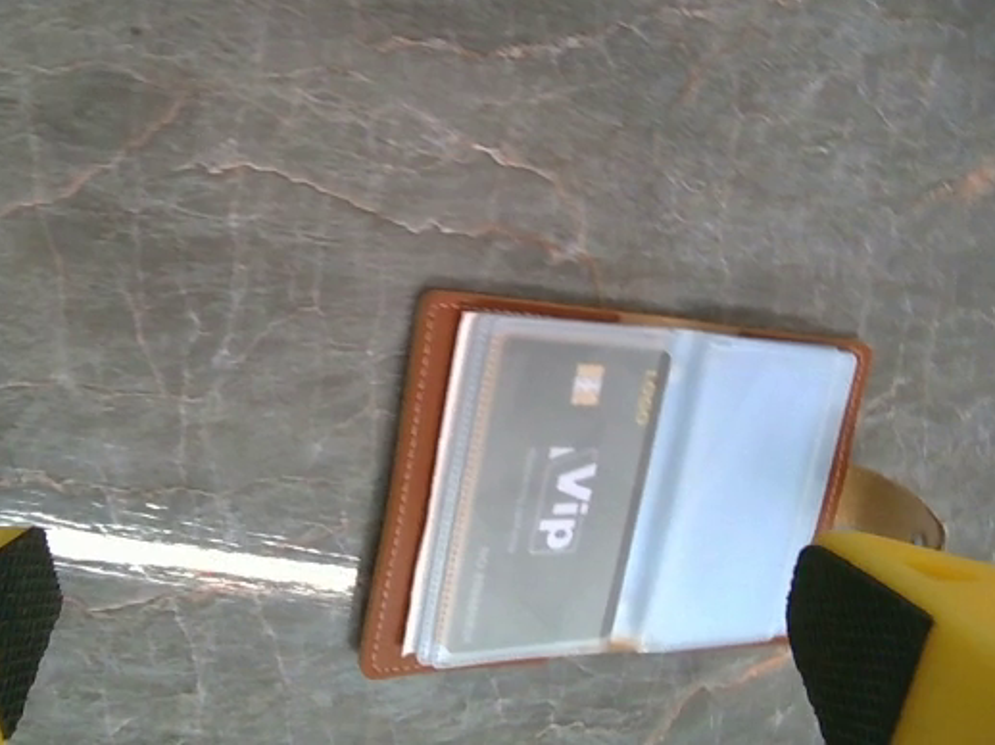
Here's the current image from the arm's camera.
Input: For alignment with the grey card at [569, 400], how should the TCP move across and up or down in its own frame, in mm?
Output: Right: 38 millimeters / down: 41 millimeters.
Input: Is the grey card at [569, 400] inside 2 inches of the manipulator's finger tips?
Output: No.
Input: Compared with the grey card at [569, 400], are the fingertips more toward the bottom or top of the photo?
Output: Bottom.
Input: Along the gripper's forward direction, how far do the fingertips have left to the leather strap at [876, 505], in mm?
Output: 122 millimeters.
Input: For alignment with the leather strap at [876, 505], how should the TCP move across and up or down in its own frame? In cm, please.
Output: Right: 14.8 centimeters / down: 9.9 centimeters.
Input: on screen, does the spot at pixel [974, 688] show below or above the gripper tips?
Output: Below.
